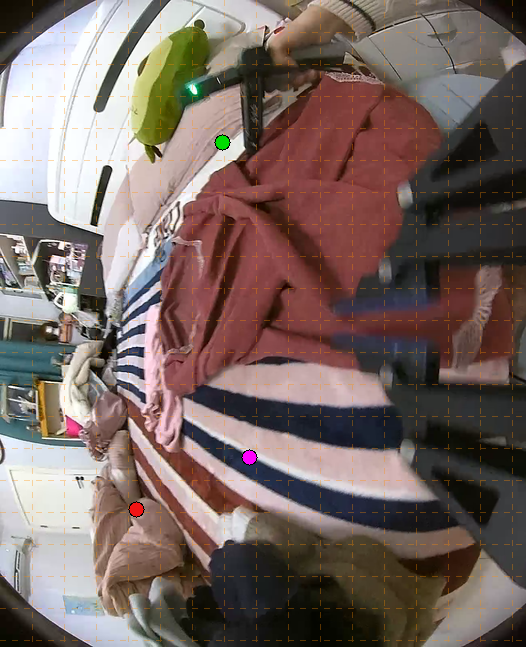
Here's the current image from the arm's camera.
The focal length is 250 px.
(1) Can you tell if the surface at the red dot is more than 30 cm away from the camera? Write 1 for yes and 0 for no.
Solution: 1
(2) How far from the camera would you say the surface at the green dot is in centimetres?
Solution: 39.1
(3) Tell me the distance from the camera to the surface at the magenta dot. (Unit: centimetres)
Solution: 25.3
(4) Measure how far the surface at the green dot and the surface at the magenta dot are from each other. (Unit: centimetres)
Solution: 53.9
